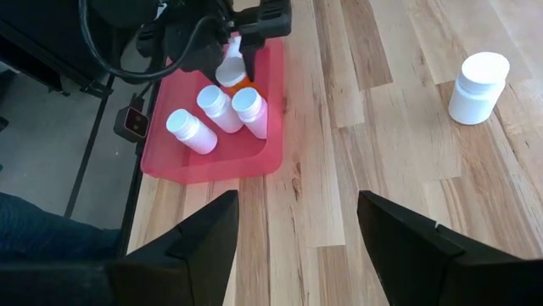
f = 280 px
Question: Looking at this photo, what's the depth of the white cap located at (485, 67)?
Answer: approx. 0.246 metres

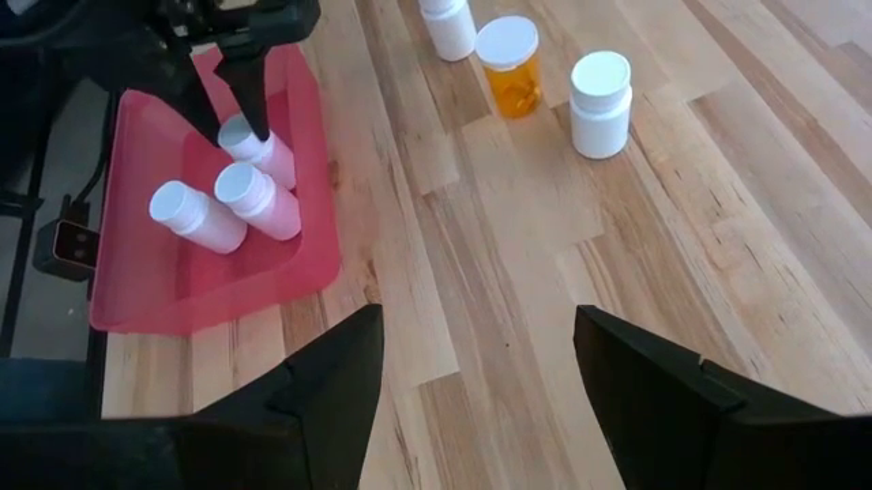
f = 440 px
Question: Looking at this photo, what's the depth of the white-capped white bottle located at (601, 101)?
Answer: approx. 0.275 metres

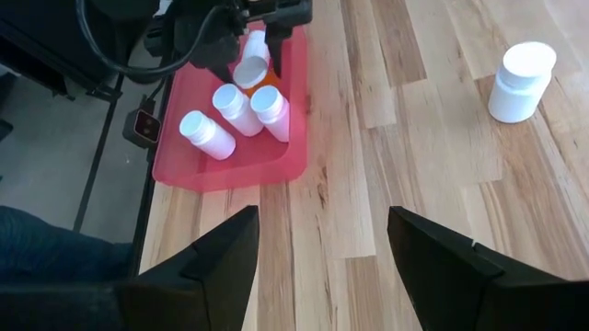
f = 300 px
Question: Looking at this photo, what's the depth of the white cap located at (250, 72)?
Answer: approx. 0.368 metres

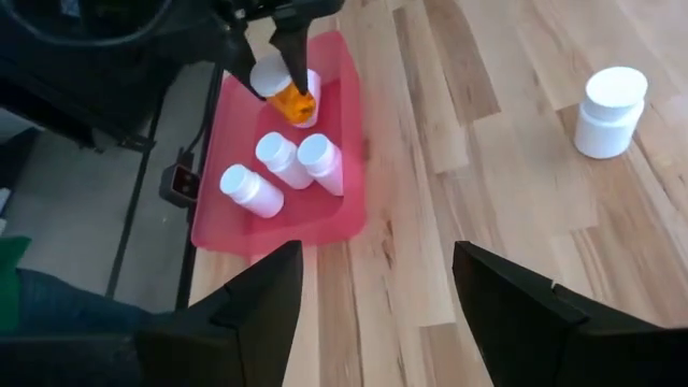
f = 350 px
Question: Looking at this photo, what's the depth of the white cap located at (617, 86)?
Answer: approx. 0.245 metres

